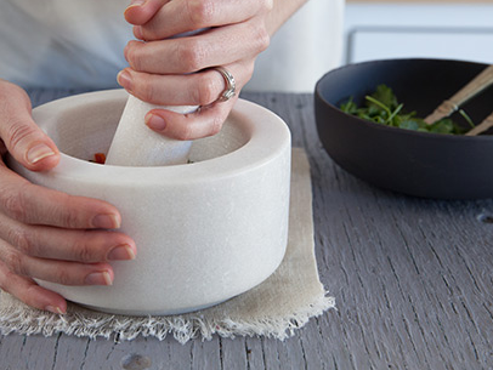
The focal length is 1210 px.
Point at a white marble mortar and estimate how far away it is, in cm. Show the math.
Location: (177, 206)
Edges: (10, 163), (284, 243)
Size in pixels = sqrt((284 - 10)^2 + (243 - 163)^2) = 285 px
Real size ≈ 18.2 cm
Depth = focal length * real size / size in pixels = 1210 * 18.2 / 285 = 77.3 cm
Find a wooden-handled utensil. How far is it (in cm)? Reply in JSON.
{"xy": [486, 79], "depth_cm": 100.2}
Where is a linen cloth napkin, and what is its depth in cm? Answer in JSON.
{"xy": [219, 319], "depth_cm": 78.9}
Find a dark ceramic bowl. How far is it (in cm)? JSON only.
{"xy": [441, 152], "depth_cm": 89.6}
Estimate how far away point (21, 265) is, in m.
0.790
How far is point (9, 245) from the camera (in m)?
0.797
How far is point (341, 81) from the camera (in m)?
1.033
